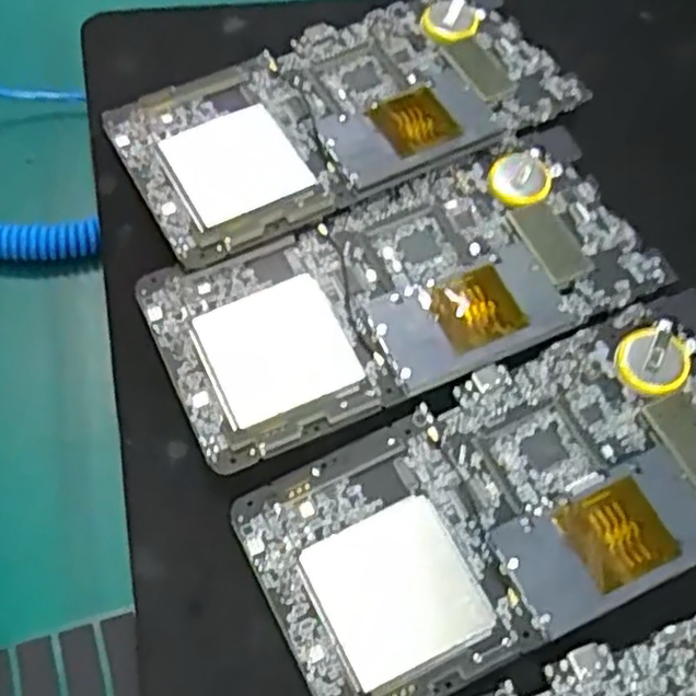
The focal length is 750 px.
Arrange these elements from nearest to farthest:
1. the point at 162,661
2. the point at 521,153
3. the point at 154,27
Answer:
the point at 162,661 → the point at 521,153 → the point at 154,27

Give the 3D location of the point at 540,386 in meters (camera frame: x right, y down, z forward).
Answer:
(0.056, 0.012, 0.228)

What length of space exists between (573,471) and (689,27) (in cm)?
18.1

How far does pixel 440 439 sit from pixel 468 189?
0.089 metres

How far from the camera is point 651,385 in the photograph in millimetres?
225

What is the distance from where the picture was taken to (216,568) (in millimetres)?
208

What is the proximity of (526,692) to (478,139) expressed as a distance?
174 millimetres

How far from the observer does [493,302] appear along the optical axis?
0.239m

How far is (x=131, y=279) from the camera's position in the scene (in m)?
0.242

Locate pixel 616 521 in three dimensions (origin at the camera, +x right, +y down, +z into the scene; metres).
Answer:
(0.073, 0.048, 0.207)

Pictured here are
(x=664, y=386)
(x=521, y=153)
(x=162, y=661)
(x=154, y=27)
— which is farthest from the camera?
(x=154, y=27)

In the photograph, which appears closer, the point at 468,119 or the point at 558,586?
the point at 558,586

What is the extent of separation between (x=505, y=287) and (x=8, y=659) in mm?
184

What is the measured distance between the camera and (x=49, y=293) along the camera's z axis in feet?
0.849

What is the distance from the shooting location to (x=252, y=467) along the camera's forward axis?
0.214m

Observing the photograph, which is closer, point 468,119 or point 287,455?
point 287,455

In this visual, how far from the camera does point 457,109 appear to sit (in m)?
0.269

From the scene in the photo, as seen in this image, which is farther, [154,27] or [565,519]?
[154,27]

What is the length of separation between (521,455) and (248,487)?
0.079m

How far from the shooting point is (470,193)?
0.853 ft

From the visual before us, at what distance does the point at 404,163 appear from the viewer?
0.257 metres

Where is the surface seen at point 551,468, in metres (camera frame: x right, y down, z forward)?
(0.058, 0.035, 0.217)

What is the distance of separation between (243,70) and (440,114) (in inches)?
2.80
